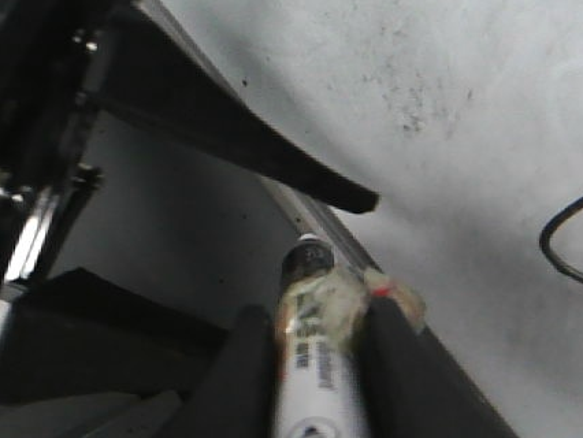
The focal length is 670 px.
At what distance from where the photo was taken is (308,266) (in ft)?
0.45

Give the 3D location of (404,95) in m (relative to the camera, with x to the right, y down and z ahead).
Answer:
(0.038, -0.042, 0.224)

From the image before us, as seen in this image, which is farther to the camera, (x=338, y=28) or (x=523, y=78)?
(x=338, y=28)

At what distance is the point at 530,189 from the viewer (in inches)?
7.99

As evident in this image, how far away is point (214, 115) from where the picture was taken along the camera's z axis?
14.6cm

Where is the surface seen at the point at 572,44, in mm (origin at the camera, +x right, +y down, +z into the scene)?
(77, -48, 181)

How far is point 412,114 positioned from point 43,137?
121 millimetres

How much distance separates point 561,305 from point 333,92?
0.351 ft

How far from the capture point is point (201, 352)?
15.2 cm

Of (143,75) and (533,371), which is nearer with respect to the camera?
(143,75)

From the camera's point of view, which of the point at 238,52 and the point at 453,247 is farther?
the point at 238,52

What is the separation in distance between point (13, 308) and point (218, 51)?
17.1 centimetres

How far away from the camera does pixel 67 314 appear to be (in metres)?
0.14

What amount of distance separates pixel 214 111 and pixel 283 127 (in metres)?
0.12

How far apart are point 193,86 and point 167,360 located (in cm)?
6.0

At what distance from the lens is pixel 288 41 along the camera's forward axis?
253mm

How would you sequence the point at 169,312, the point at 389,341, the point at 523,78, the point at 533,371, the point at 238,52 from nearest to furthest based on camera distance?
the point at 389,341 < the point at 169,312 < the point at 523,78 < the point at 533,371 < the point at 238,52

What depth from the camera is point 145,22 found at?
0.463 feet

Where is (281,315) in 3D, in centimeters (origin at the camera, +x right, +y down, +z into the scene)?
(-0.2, 1.5, 10.7)

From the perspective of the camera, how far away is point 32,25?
0.14 metres

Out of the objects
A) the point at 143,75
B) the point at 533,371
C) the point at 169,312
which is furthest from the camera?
the point at 533,371

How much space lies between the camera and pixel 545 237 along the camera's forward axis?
20.4cm
